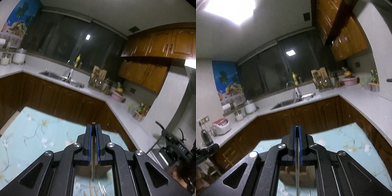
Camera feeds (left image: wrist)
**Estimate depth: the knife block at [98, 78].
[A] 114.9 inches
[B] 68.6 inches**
B

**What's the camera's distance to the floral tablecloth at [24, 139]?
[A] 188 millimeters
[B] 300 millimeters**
B

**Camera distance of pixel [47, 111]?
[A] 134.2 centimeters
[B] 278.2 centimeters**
A

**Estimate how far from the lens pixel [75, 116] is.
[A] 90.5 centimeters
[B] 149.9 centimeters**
B

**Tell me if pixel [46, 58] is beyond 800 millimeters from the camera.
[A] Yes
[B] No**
A

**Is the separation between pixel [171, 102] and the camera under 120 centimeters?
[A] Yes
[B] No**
A

